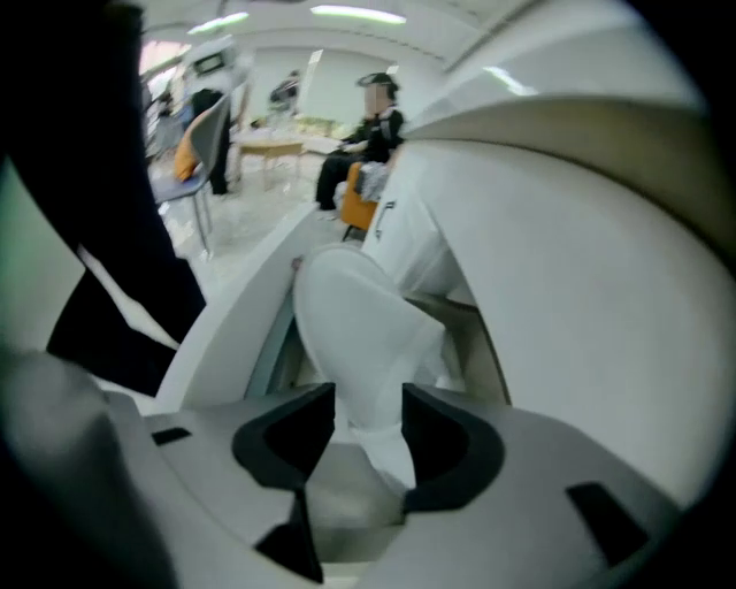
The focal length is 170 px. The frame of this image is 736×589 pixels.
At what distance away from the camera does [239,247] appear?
888 mm

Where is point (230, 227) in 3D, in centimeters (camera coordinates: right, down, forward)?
(-98.1, -49.5, 97.8)

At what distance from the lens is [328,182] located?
42.54 inches

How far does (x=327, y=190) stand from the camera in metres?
1.116

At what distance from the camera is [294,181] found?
5.799ft

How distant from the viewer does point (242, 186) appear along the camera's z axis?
1.416 m

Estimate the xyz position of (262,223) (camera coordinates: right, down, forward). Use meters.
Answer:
(-0.781, -0.537, 1.091)

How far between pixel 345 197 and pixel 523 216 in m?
1.075

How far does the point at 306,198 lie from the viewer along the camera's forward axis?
1530mm

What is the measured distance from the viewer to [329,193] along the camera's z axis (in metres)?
1.137

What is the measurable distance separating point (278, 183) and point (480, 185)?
7.335ft

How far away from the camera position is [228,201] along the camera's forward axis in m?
1.177

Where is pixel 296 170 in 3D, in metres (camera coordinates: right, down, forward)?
(-1.052, -1.805, 2.039)

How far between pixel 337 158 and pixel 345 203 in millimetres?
384

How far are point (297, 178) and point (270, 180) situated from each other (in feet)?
1.080

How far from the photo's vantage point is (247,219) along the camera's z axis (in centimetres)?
108.5
